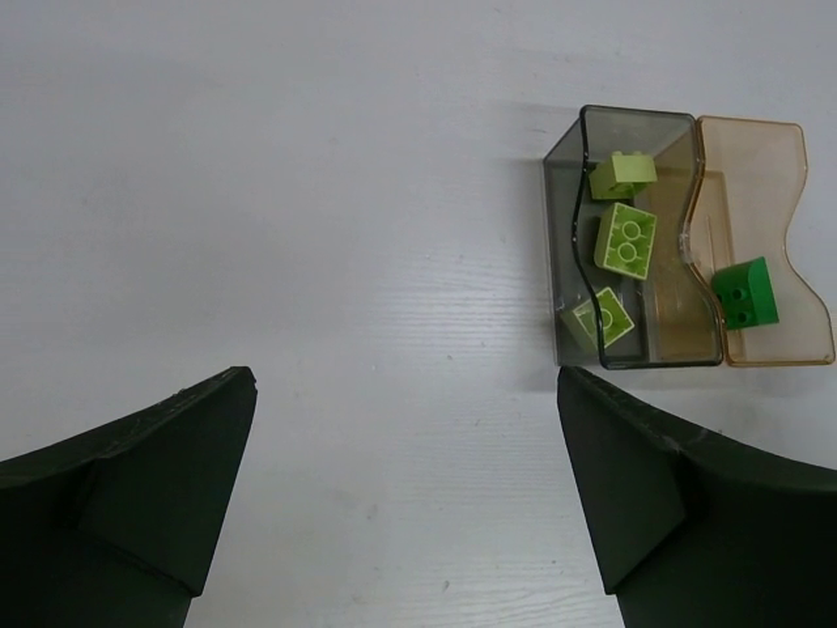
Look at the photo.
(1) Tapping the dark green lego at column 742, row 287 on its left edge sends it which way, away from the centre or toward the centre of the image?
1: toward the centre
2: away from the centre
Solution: 2: away from the centre
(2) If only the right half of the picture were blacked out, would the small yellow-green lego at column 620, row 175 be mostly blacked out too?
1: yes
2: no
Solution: 1: yes
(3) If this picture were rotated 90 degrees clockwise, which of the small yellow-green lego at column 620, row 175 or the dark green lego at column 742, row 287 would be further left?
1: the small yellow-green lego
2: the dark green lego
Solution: 2: the dark green lego
